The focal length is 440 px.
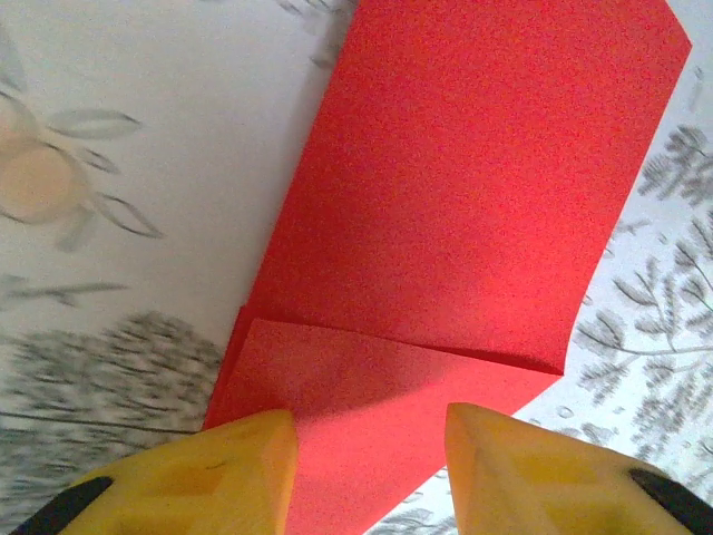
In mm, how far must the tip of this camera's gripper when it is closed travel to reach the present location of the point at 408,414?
16

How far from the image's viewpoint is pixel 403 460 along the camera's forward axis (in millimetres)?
109

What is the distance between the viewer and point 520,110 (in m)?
0.100

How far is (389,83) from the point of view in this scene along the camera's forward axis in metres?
0.084

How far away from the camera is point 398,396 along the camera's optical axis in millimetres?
103

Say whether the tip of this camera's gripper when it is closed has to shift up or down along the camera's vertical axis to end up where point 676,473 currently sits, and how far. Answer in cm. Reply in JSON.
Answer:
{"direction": "down", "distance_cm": 5.2}

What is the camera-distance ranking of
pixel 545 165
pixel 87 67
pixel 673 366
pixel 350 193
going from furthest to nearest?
pixel 673 366 → pixel 545 165 → pixel 350 193 → pixel 87 67

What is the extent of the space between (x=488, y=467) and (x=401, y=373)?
38mm

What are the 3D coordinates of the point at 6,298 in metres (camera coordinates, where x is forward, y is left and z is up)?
(0.066, 0.055, -0.005)

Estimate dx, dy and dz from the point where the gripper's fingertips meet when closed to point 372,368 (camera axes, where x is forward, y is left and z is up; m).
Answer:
(0.004, -0.001, 0.012)

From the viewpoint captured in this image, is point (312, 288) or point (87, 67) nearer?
point (87, 67)

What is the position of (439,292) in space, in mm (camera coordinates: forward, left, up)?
(102, -19, -6)

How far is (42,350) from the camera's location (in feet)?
0.230

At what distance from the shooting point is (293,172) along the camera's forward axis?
82 millimetres

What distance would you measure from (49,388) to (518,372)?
0.108 m

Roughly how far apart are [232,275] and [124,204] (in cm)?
2.2

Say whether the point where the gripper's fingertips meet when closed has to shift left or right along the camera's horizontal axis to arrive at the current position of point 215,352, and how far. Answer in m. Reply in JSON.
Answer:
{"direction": "left", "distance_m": 0.030}

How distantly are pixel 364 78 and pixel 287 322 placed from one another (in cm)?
4.9

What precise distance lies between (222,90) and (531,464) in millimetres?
81

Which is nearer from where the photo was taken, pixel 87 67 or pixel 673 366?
pixel 87 67

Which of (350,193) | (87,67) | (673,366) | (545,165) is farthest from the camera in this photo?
(673,366)

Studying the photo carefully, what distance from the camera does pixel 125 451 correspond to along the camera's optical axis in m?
0.079

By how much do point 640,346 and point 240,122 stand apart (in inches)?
5.79

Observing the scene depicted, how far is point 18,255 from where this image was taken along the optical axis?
2.60 inches

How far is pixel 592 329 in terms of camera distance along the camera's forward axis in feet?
0.438

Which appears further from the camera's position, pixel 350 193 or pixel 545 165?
pixel 545 165

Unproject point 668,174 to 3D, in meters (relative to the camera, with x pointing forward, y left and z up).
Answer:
(0.134, -0.096, 0.029)
